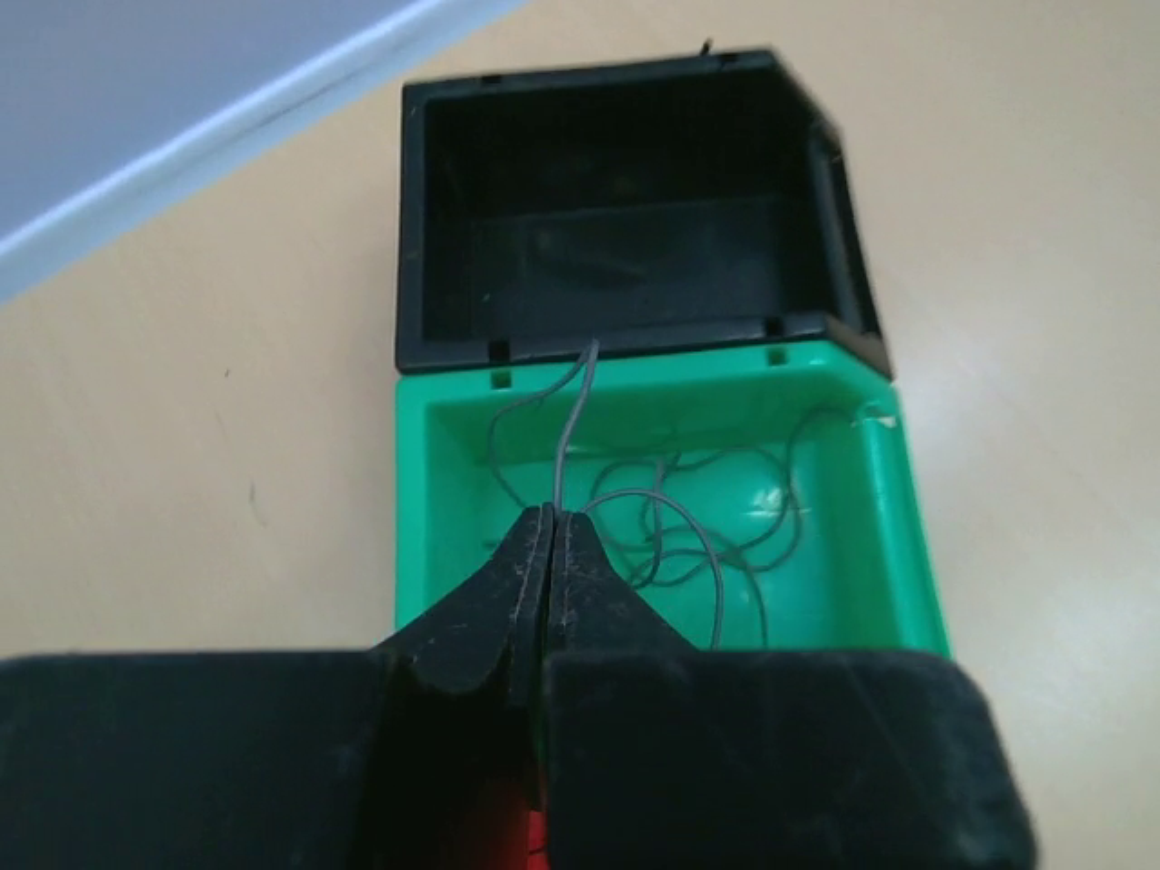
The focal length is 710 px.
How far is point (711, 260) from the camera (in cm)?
32.1
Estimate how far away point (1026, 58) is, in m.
0.350
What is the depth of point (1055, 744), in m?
0.260
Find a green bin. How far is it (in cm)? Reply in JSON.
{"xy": [444, 463], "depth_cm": 24.1}
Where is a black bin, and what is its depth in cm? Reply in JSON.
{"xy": [617, 200], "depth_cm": 32.5}
